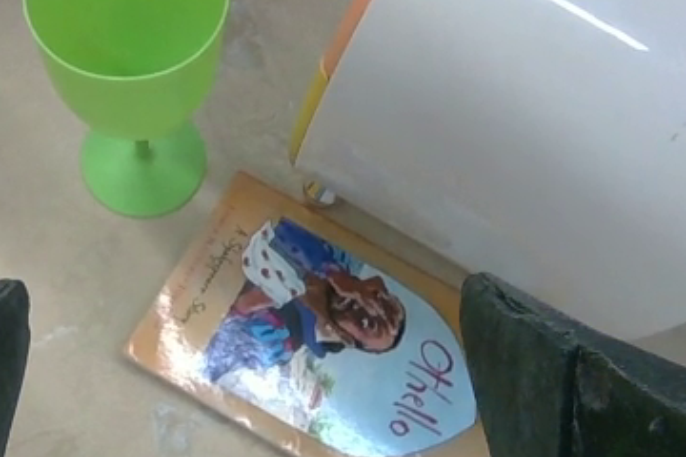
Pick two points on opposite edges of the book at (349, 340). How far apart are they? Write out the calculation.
Real span ≈ 12.6 cm
Endpoints: (285, 451), (396, 260)
Span in the image = √((396 - 285)² + (451 - 260)²) = 221 px
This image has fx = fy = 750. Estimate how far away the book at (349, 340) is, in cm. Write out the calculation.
Distance from the camera = focal length · real span / span in the image = 750 · 12.6 / 221 = 42.8 cm
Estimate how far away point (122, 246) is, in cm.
43.5
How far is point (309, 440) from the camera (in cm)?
39.7
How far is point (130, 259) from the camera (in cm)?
43.2
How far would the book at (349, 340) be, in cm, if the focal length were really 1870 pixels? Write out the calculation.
Distance from the camera = focal length · real span / span in the image = 1870 · 12.6 / 221 = 106.6 cm
